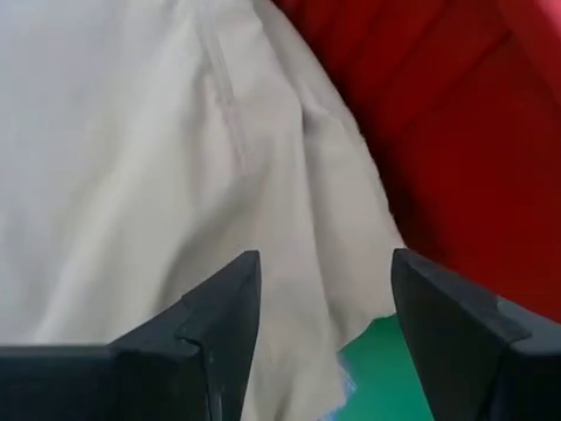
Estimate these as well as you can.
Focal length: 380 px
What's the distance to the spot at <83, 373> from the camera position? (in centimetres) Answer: Approx. 3.5 cm
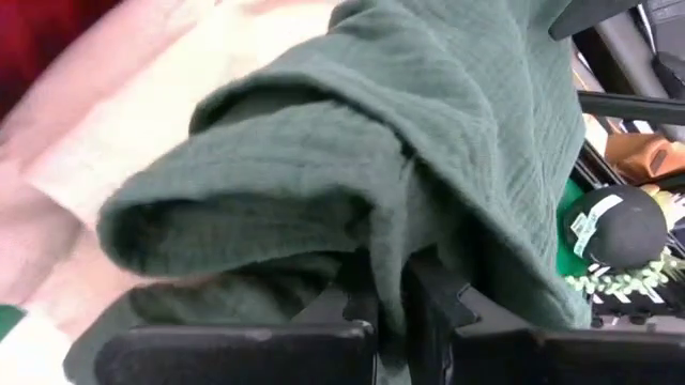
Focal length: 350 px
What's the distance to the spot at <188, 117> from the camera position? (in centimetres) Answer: Approx. 16.9 cm
